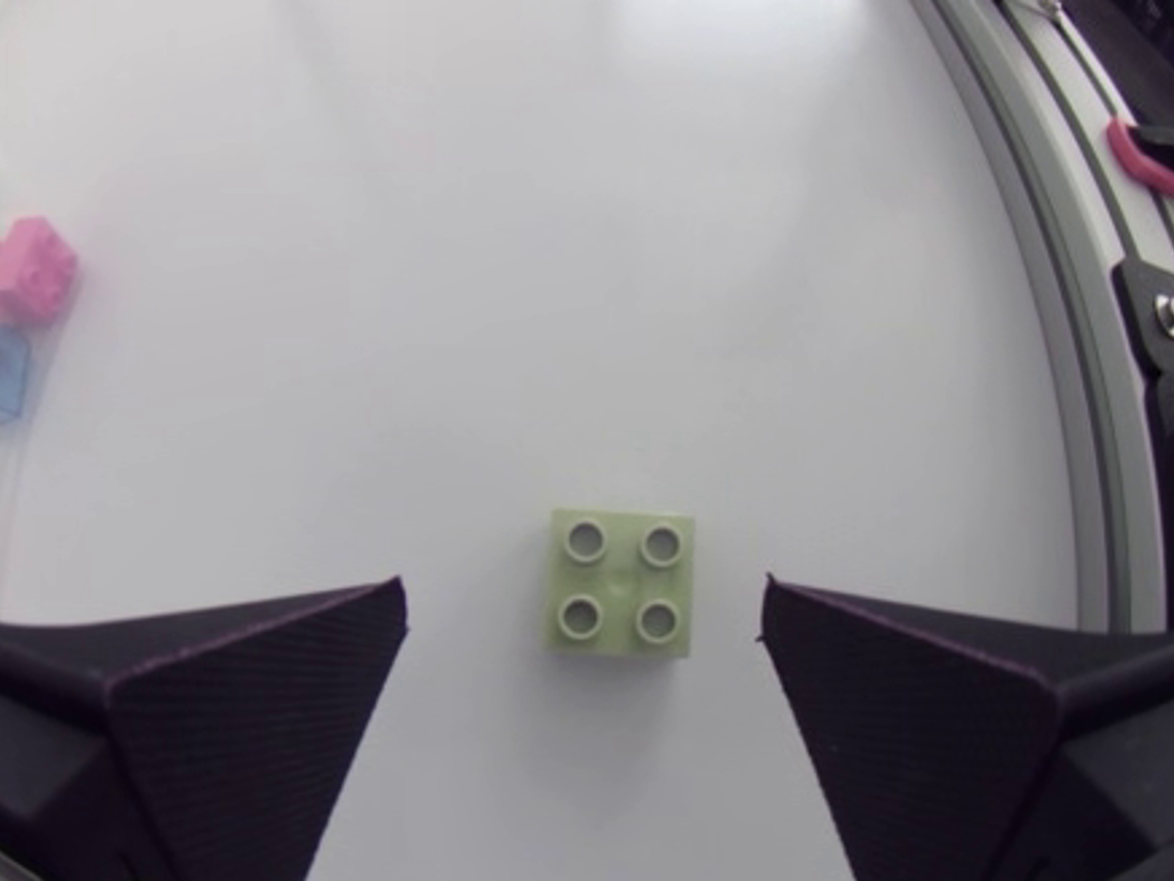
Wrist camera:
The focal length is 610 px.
Does a 5 centimetres opening suffice to grasp the green brick at (x=621, y=554) across its width?
yep

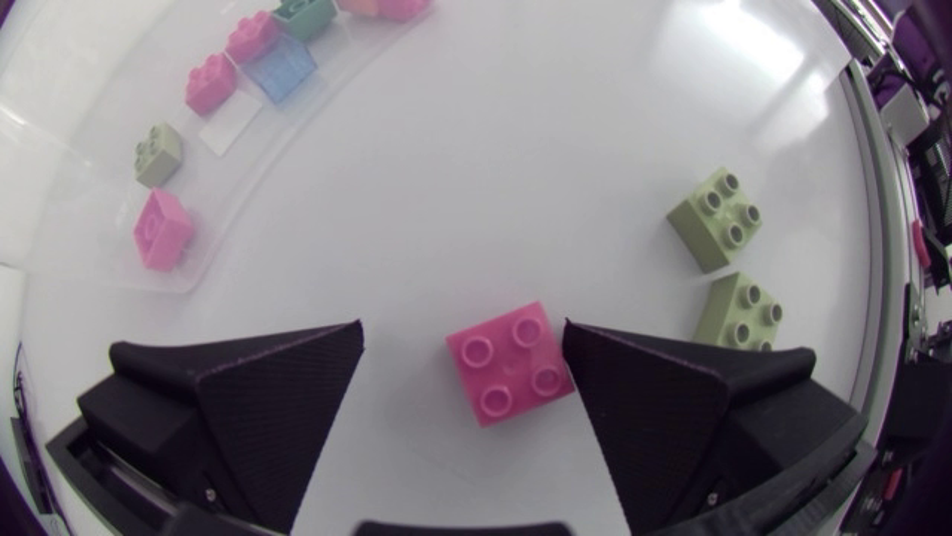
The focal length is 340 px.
Does a 2 centimetres opening suffice to grasp the pink brick at (x=507, y=352) across its width?
nope

